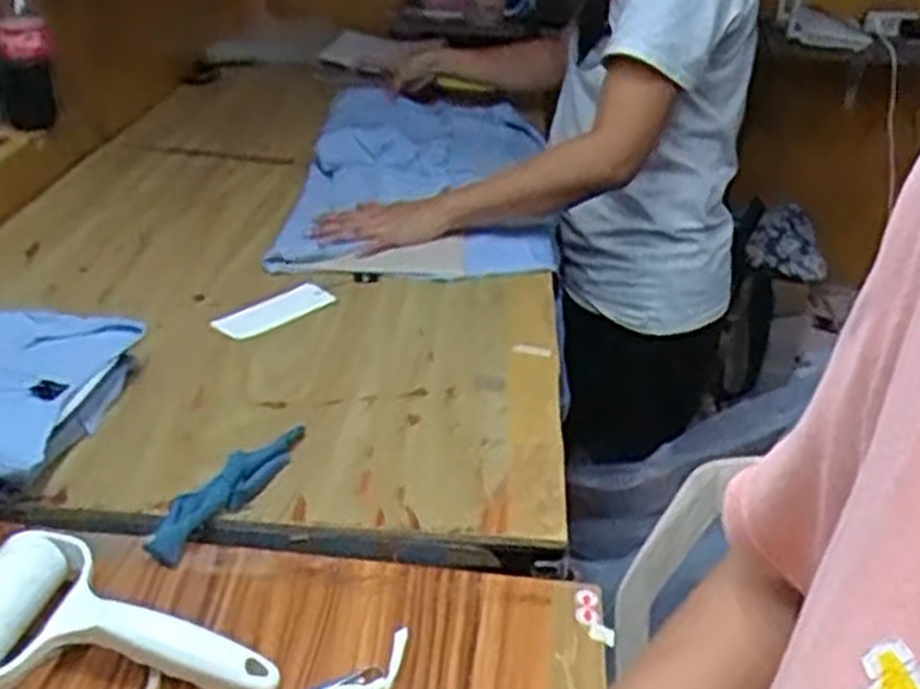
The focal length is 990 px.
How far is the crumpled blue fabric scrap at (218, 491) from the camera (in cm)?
68.6
